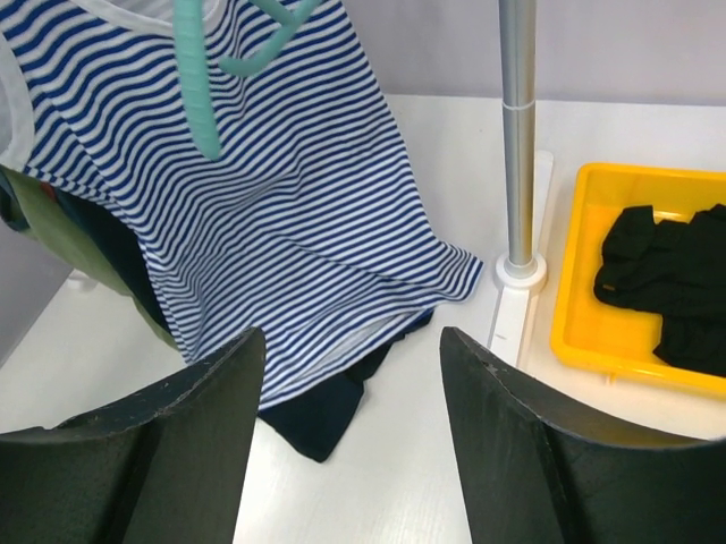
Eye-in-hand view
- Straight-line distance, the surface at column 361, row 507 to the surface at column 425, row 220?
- 301 millimetres.
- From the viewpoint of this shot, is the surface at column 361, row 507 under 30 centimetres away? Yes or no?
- No.
